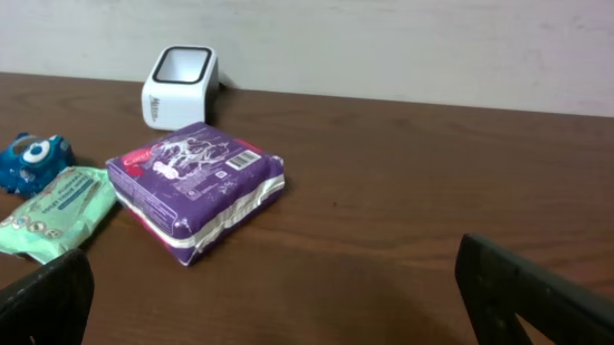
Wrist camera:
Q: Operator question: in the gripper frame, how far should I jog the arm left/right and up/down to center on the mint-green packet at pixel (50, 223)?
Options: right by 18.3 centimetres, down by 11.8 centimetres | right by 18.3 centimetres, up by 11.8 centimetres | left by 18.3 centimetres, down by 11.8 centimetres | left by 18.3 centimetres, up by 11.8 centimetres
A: left by 18.3 centimetres, down by 11.8 centimetres
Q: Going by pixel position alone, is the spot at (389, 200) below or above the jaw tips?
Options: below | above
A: above
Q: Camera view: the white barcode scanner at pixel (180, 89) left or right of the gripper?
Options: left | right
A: left
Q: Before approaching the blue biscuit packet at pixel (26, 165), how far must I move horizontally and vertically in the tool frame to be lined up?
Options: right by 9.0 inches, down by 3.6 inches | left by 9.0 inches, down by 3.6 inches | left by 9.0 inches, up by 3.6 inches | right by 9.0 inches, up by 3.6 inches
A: left by 9.0 inches, down by 3.6 inches
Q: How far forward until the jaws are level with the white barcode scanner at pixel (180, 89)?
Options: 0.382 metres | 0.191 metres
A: 0.382 metres
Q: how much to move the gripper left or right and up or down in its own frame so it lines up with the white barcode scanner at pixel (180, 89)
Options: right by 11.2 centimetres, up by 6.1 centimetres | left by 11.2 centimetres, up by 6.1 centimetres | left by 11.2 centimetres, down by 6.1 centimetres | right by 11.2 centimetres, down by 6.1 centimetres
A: left by 11.2 centimetres, down by 6.1 centimetres
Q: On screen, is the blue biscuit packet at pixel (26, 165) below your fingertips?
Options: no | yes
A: no
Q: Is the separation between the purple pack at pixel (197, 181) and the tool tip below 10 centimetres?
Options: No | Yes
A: No
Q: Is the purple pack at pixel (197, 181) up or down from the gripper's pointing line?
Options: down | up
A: down
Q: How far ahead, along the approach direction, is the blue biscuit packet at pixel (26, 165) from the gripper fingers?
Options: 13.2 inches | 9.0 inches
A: 9.0 inches
